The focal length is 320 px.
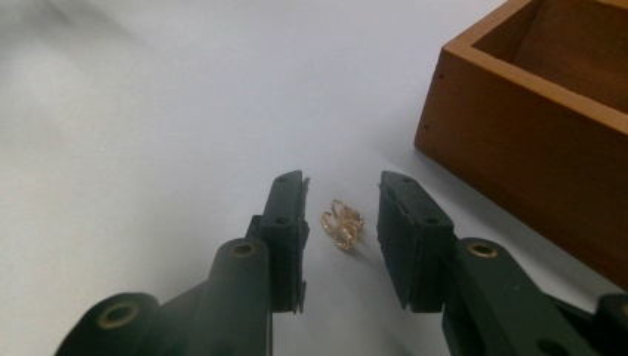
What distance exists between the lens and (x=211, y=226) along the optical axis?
0.13 meters

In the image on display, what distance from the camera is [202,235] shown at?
0.13 meters

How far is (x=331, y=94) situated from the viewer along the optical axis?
172 millimetres

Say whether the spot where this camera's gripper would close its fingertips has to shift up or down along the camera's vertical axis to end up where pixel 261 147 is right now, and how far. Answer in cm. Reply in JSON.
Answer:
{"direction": "up", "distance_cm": 2.1}

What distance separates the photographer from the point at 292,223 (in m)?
0.07

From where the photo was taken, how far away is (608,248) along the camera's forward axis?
0.10 metres

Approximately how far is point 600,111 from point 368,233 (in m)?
0.08

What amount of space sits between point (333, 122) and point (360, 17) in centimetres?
9.9

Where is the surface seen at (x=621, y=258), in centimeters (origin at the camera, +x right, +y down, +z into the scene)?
(9.5, 2.5, 9.9)

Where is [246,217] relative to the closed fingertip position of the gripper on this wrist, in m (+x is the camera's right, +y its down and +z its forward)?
(-0.036, 0.010, 0.019)

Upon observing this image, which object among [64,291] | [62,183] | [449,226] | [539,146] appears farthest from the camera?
[62,183]

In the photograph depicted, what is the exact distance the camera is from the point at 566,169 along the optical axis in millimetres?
96

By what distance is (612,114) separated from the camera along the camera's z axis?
0.268 ft

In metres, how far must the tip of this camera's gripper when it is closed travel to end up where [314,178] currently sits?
0.03

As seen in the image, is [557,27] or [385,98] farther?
[385,98]

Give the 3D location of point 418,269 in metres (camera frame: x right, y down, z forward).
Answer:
(0.023, 0.020, 0.072)

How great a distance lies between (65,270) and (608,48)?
0.728 ft

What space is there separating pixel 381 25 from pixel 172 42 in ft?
0.45

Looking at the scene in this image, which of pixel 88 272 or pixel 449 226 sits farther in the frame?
pixel 88 272

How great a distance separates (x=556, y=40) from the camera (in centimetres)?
13.0

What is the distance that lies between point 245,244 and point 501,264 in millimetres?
52

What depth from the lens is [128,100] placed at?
0.18m

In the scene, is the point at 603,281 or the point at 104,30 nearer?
the point at 603,281

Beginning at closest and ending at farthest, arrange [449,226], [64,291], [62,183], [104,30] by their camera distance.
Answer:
1. [449,226]
2. [64,291]
3. [62,183]
4. [104,30]

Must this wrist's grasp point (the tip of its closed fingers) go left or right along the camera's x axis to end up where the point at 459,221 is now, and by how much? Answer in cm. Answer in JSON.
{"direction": "right", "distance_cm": 4.8}

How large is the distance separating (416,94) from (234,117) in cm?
9.5

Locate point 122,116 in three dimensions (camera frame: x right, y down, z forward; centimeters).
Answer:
(-10.4, -3.3, 17.4)
